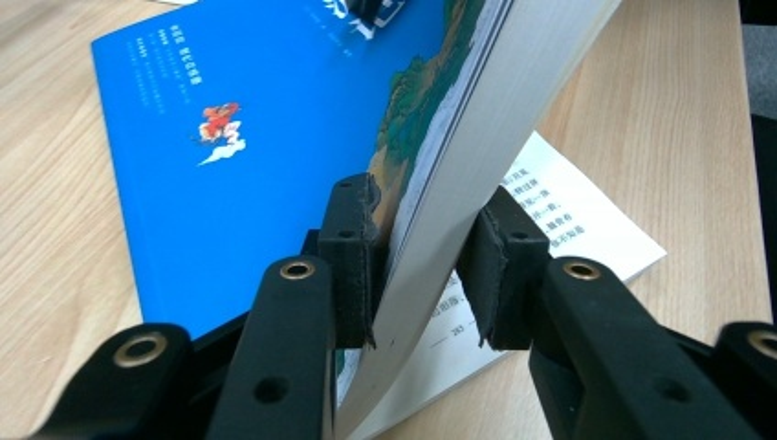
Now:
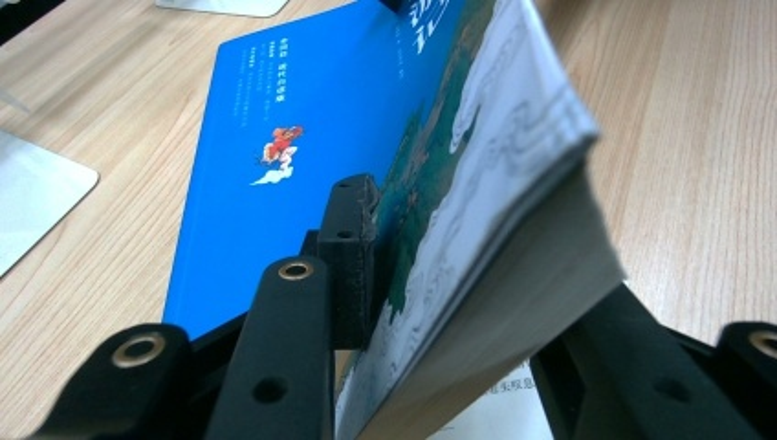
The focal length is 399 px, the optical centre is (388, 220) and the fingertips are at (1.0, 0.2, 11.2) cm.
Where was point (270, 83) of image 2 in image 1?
[176, 68]
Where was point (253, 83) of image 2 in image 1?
[155, 71]
